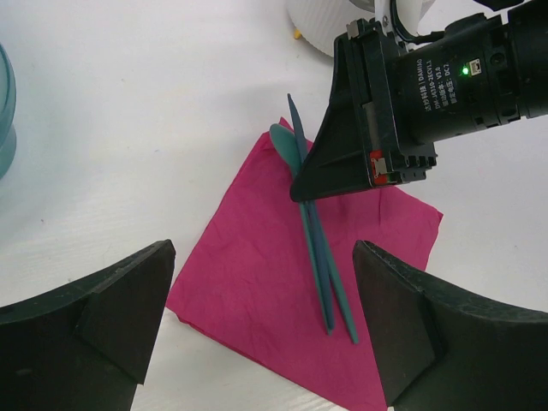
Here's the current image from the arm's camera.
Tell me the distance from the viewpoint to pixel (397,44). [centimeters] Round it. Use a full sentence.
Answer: The camera sees pixel (397,44) at a depth of 21 cm.
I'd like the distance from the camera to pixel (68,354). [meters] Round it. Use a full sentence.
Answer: Relative to the camera, pixel (68,354) sits at a depth of 0.08 m.
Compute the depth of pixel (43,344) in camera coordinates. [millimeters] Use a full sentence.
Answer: Seen from the camera, pixel (43,344) lies at a depth of 67 mm.
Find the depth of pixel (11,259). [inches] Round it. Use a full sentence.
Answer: Pixel (11,259) lies at roughly 9 in from the camera.
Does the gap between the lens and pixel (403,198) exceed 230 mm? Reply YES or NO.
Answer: YES
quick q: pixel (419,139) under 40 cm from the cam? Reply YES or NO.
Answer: YES
